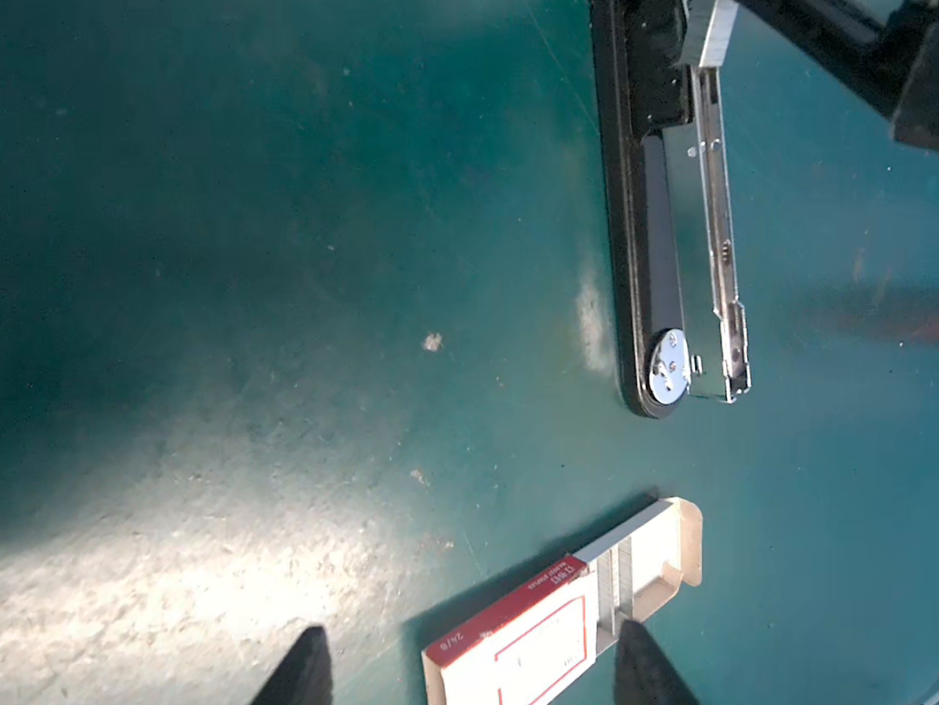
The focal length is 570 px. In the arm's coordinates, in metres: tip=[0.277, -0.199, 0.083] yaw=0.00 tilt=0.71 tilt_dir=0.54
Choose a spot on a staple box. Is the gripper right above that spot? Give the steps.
Staple box: at (551, 632)
Spot straight below the gripper: (302, 478)
Gap right in the picture ~ 0.081 m
Gap up in the picture ~ -0.068 m
Picture right, in the arm's axes = (cos(yaw), sin(yaw)) = (cos(0.00), sin(0.00)) = (1.000, 0.000)
Picture up, in the arm's axes = (-sin(yaw), cos(yaw)) = (0.000, 1.000)
Move = gap right * picture right + gap up * picture up = 0.081 * (1.000, 0.000) + (-0.068) * (0.000, 1.000) = (0.081, -0.068) m
Target = tip + move = (0.277, -0.199) + (0.081, -0.068) = (0.358, -0.267) m
Length of the move = sqrt(0.081**2 + (-0.068)**2) = 0.106 m
Lined up (within 0.02 m)? 0.106 >= 0.02, so no
